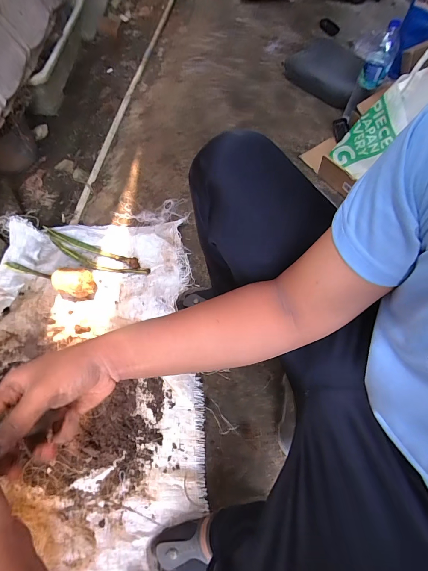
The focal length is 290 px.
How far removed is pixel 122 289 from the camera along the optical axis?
31.93 inches

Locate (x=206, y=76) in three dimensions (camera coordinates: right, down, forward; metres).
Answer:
(-0.030, -0.834, 1.164)

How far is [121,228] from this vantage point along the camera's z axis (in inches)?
35.05

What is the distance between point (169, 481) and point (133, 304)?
42.4cm

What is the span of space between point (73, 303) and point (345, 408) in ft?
2.32

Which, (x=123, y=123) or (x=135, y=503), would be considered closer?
(x=135, y=503)

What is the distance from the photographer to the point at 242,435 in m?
0.67

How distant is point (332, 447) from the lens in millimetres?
368

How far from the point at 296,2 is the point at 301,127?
64.9cm

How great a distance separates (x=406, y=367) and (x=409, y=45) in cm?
121.2

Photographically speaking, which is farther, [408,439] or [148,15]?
[148,15]

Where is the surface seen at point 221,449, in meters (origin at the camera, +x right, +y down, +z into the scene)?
(0.018, 0.369, 0.657)

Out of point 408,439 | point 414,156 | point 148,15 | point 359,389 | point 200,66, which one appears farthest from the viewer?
point 148,15

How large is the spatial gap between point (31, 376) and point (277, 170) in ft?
1.25

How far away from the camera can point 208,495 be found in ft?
2.02

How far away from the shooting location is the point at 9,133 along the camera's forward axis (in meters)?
0.85

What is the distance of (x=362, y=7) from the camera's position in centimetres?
132.5

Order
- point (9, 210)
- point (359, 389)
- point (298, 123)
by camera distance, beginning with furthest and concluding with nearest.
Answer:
point (298, 123) > point (9, 210) > point (359, 389)

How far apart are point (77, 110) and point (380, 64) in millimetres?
1018

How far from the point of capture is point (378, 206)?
0.849 feet

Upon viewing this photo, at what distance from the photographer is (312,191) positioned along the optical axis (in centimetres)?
42.1

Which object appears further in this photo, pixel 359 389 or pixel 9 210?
pixel 9 210

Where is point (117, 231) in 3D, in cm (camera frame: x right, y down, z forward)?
(-29.3, -16.4, 88.8)
